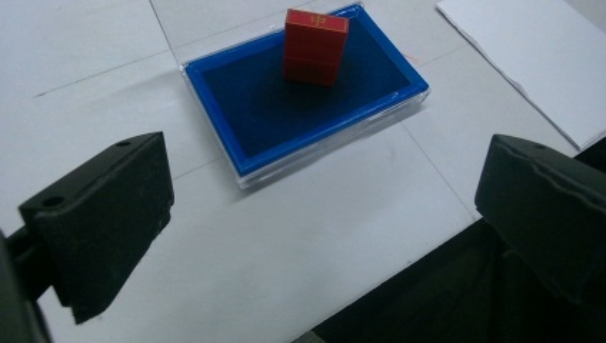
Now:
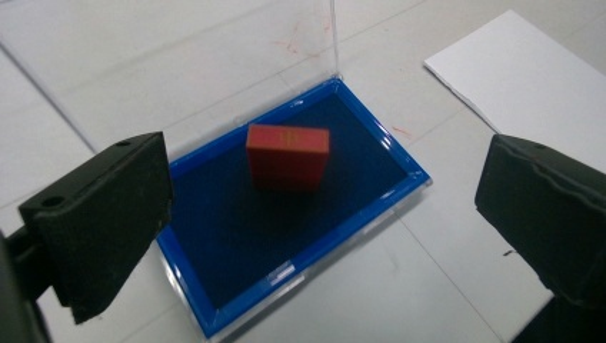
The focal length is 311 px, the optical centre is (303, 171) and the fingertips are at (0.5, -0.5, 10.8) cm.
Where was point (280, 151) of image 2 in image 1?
[311, 28]
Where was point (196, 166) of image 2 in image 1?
[238, 59]
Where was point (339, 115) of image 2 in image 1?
[357, 33]
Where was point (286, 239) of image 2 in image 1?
[306, 117]
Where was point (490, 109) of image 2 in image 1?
[491, 47]
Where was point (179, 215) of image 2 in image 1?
[221, 93]
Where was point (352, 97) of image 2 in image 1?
[369, 21]
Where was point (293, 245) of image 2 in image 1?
[312, 123]
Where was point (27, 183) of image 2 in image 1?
[101, 64]
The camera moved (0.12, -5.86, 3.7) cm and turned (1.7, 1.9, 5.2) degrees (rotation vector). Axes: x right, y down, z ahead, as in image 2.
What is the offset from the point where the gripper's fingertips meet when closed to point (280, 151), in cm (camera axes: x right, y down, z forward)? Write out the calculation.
Same point in image 1: (311, 28)
Lens distortion: small
Corrected for the turn = (311, 28) rotated by (-1.7, -1.9, -5.2) degrees = (288, 39)
Disparity in y = 39 - 151 = -112 px
Pixels from centre = 39 - 171 = -132 px
Depth = (focal length · move down - pixels from centre · move ahead) / disparity = (311 · (-5.86) - (-132) · 3.7) / (-112) = (-1822.46 - (-488.4)) / (-112) = -1334.06 / (-112) = 11.9 cm
Right of the camera = (x - centre x) · depth / focal length = (280 - 303) · 11.9 / 311 = -0.9 cm
Down from the camera = (y - centre y) · depth / focal length = (151 - 171) · 11.9 / 311 = -0.8 cm
Offset = (right, down, depth) - fingertips = (-0.9, -0.8, 11.9) - (0.5, -0.5, 10.8) = (-1.4, -0.3, 1.1) cm
Would the fingertips close on that exact spot? maybe
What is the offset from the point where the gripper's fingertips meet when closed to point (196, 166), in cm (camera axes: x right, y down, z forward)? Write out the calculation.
Same point in image 1: (238, 59)
Lens distortion: small
Corrected for the turn = (238, 59) rotated by (-1.7, -1.9, -5.2) degrees = (218, 75)
Disparity in y = 75 - 166 = -91 px
Pixels from centre = 75 - 171 = -96 px
Depth = (focal length · move down - pixels from centre · move ahead) / disparity = (311 · (-5.86) - (-96) · 3.7) / (-91) = (-1822.46 - (-355.2)) / (-91) = -1467.26 / (-91) = 16.1 cm
Right of the camera = (x - centre x) · depth / focal length = (196 - 303) · 16.1 / 311 = -5.5 cm
Down from the camera = (y - centre y) · depth / focal length = (166 - 171) · 16.1 / 311 = -0.3 cm
Offset = (right, down, depth) - fingertips = (-5.5, -0.3, 16.1) - (0.5, -0.5, 10.8) = (-6.0, 0.2, 5.3) cm
Would the fingertips close on that exact spot? no
